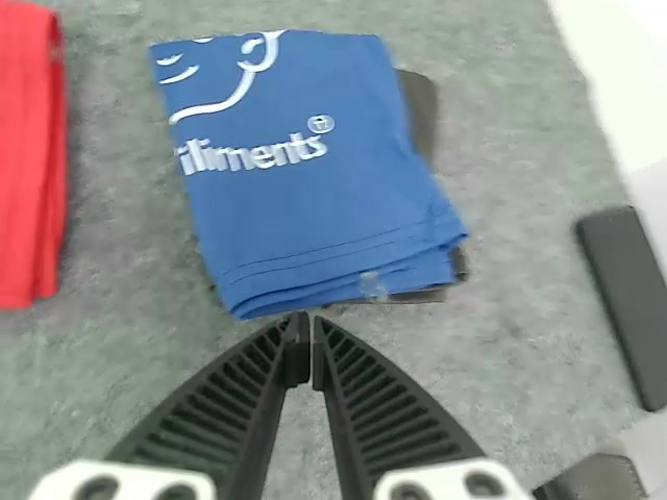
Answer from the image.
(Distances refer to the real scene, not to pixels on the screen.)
From point (183, 345) to point (38, 381) it is 6.7 centimeters.
In camera coordinates, point (487, 117) has a depth of 39.4 centimeters.
As the crow flies, point (485, 172) to point (98, 203) is 27.7 centimeters.
Point (98, 203) sits 25.2 centimeters from the camera.
Straight-line distance, point (107, 193) to point (487, 117): 29.5 centimeters.
The camera is separated from point (131, 352) by 24.1 centimeters.
Compared with point (38, 381), point (485, 172) is farther from the lens by 15.5 centimeters.
From the lens, point (183, 345) is about 25.1 centimeters away.
